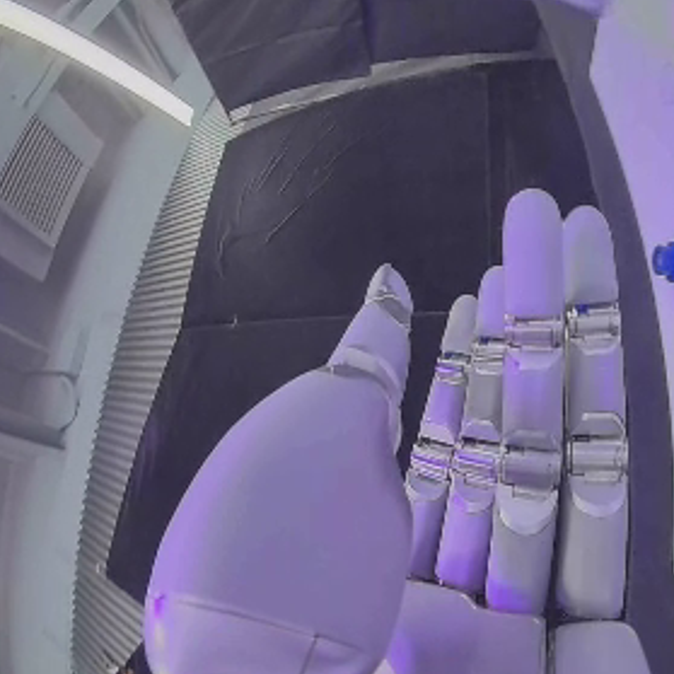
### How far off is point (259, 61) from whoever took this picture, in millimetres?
1148 millimetres

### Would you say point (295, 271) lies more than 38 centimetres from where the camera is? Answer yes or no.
Yes

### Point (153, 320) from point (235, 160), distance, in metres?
0.604 metres

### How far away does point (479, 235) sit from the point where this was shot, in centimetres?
70.0 centimetres

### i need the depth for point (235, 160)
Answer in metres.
1.283 metres

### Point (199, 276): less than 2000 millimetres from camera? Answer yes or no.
Yes

